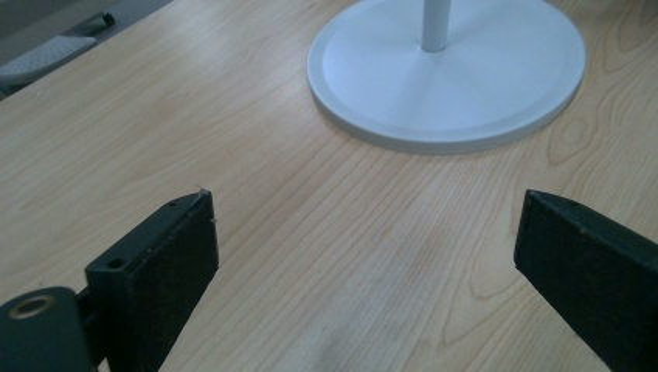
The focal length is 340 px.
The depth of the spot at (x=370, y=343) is 0.16 metres.
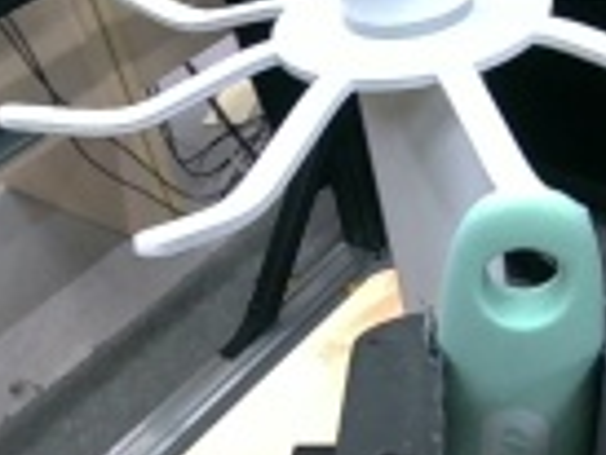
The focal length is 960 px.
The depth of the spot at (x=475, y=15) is 0.13 metres.
